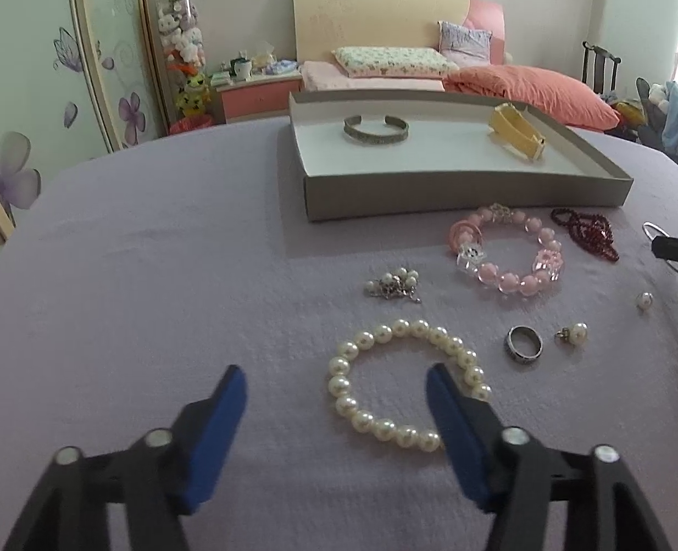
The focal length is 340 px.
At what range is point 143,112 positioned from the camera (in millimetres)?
1455

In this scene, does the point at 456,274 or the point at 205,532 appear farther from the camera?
the point at 456,274

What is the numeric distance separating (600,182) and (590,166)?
0.092 metres

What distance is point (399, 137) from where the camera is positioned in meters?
0.313

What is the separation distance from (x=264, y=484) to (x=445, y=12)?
99.49 inches

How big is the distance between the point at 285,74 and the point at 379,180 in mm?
1801

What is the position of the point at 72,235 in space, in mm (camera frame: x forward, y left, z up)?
(231, 238, 38)

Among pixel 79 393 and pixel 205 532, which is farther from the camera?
pixel 79 393

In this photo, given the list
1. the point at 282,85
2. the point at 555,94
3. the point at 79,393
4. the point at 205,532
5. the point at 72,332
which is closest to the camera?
the point at 205,532

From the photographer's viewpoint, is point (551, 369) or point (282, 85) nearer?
point (551, 369)

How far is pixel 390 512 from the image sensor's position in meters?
0.106

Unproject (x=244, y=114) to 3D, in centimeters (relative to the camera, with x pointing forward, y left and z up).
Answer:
(171.0, 53.1, 91.7)

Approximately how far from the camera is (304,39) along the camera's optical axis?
66.25 inches

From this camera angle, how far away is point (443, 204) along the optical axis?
22.9cm

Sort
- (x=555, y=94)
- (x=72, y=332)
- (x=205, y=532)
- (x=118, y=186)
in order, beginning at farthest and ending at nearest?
(x=555, y=94) → (x=118, y=186) → (x=72, y=332) → (x=205, y=532)

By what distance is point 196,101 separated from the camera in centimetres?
167.6

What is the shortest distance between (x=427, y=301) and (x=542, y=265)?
85mm

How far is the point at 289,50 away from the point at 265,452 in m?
2.237

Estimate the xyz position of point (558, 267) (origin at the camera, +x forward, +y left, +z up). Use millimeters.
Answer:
(185, -142, 7)

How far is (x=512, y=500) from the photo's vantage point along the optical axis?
1.98 inches

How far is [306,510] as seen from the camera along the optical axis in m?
0.107

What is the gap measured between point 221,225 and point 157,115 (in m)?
2.044

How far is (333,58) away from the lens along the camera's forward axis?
1.801m
